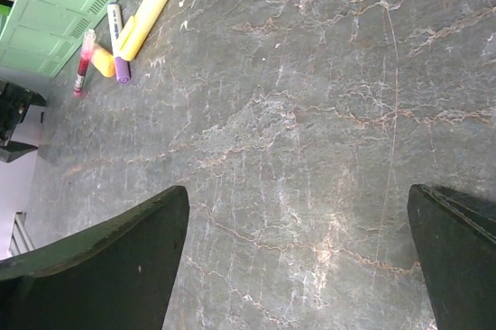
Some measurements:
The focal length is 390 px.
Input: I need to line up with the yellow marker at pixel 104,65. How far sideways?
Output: Left by 21.4cm.
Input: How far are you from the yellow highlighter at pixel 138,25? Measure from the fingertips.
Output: ~29.9cm.
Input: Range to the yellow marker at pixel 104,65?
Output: ~42.0cm.
